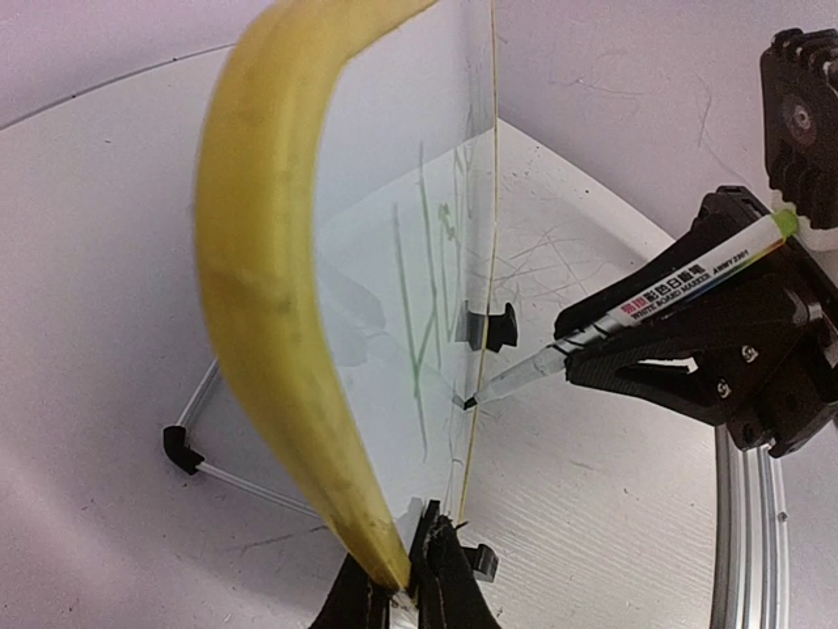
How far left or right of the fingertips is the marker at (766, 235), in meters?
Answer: Estimate: 0.117 m right.
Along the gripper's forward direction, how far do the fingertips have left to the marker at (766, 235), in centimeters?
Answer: I'd say 4.9 cm.
